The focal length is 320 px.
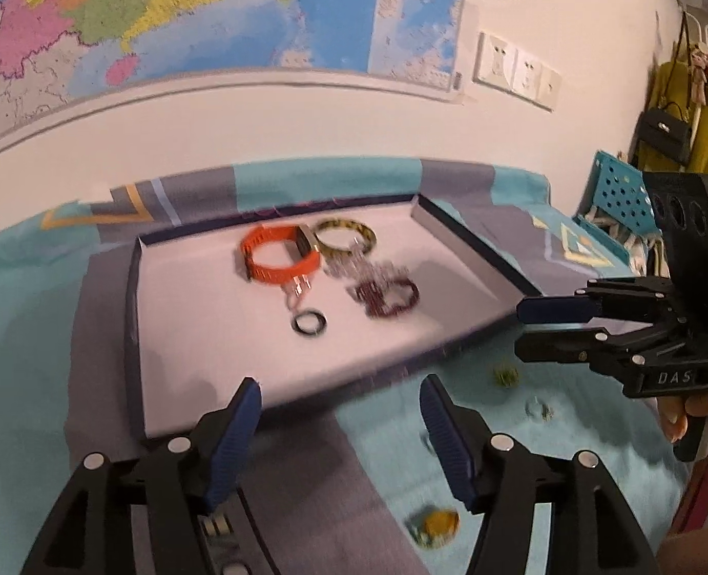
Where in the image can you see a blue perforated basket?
[614, 196]

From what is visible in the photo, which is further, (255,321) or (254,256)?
(254,256)

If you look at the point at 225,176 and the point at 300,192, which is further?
the point at 300,192

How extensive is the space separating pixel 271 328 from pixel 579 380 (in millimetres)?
250

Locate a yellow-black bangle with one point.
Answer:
(345, 234)

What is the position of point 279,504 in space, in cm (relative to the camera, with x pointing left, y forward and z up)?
(3.5, 12.4, -10.5)

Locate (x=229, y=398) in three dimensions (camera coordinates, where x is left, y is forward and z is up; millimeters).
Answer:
(71, 162, -63)

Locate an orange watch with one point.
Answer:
(281, 260)

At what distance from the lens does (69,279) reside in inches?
8.33

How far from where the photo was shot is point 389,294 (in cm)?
24.7

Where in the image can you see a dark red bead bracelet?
(389, 298)

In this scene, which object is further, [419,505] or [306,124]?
[306,124]

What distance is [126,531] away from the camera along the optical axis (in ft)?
0.143

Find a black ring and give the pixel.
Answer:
(308, 324)

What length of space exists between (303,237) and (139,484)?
22.5 cm

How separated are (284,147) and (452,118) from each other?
25.8 cm

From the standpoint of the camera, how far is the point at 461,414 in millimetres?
88

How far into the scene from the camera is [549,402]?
188 mm

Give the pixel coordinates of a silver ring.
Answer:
(537, 411)

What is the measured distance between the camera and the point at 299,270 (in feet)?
0.767

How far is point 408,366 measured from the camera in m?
0.176

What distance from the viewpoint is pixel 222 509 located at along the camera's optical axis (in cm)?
11.5

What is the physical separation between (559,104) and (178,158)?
698 mm
